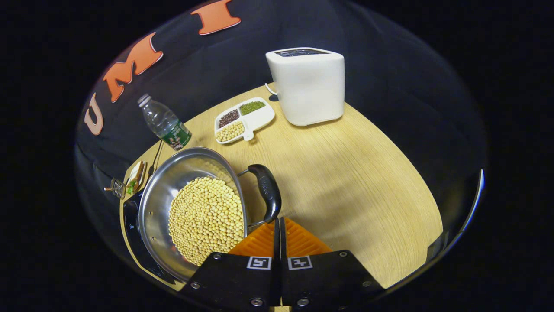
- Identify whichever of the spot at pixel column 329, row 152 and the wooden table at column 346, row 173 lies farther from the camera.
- The spot at pixel column 329, row 152.
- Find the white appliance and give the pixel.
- column 307, row 86
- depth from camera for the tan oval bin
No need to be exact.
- Not found.
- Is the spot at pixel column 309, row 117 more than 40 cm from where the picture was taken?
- No.
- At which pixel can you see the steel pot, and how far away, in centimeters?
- column 190, row 164, 23 cm
